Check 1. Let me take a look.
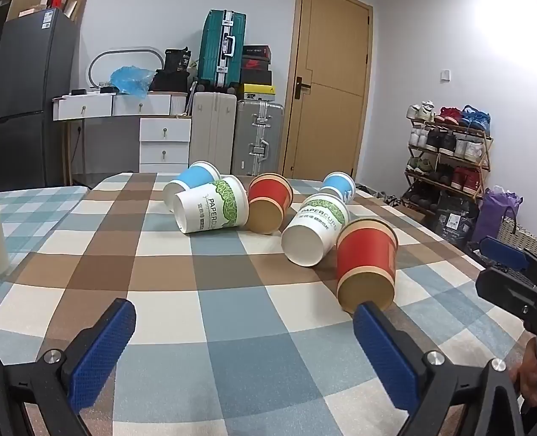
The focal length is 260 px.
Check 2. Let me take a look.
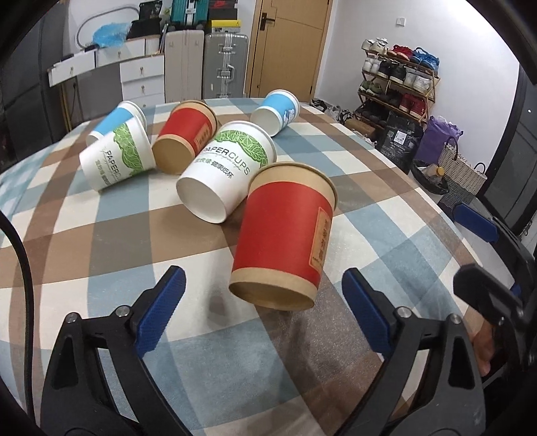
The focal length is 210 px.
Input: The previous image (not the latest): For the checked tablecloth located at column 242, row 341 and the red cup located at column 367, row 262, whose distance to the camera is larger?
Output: The red cup.
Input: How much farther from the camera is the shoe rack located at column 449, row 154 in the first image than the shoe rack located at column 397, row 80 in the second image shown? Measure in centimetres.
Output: 40.1 cm.
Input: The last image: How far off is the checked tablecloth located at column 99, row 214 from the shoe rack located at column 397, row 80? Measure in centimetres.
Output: 210.0 cm.
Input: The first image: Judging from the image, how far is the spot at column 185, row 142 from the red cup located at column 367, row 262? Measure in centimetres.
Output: 169.7 cm.
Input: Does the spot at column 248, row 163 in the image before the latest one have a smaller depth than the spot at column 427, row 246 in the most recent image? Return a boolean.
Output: False
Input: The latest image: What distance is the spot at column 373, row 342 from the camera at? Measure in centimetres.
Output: 7.2 cm.
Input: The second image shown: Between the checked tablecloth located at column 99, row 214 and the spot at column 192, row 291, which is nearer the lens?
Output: The spot at column 192, row 291.
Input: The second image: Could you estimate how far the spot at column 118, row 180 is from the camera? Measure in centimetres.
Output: 21.3 cm.
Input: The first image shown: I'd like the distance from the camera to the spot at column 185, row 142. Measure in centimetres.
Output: 169.3 cm.
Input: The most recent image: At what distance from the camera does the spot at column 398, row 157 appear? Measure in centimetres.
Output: 142.8 cm.
